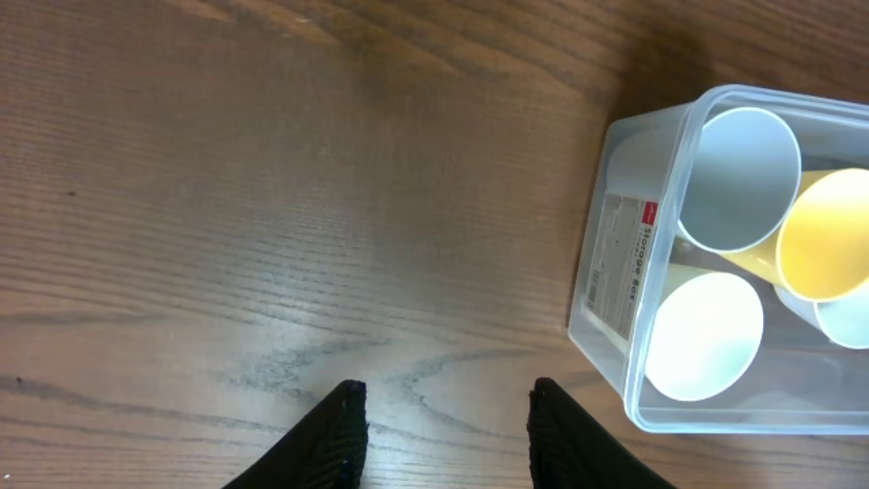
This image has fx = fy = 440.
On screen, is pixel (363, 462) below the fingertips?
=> Yes.
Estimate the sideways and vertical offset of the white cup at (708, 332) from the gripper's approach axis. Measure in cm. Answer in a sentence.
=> Aligning the claw with the white cup at (708, 332) in the gripper frame takes 15.3 cm to the right and 8.1 cm down.
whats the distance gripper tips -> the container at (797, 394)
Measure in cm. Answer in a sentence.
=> The gap is 44.8 cm.
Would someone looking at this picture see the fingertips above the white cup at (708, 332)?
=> No.
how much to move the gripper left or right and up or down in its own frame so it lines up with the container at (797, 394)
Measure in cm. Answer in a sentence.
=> You'd move 32.1 cm to the right and 21.9 cm down.
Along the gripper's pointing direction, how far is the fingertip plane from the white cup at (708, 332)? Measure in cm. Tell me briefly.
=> 13.0 cm.
